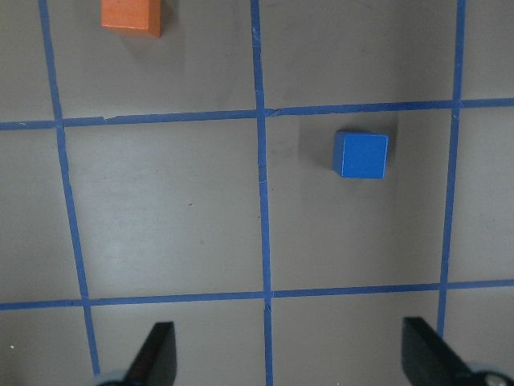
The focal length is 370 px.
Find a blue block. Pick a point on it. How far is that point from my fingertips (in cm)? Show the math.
Where the fingertips would meet: pixel (286, 330), depth ~ 16.0 cm
Blue block: pixel (359, 152), depth ~ 41.3 cm
Ahead = object depth - fingertip depth = 41.3 - 16.0 = 25.3 cm
Right of the fingertips ~ 9.8 cm
Down from the fingertips ~ -10.2 cm
Distance = sqrt(ahead**2 + right**2 + down**2) = sqrt(25.3**2 + 9.8**2 + (-10.2)**2) = 29.0 cm
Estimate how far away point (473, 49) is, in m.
0.439
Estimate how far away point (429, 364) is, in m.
0.122
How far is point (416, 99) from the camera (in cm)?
45.0
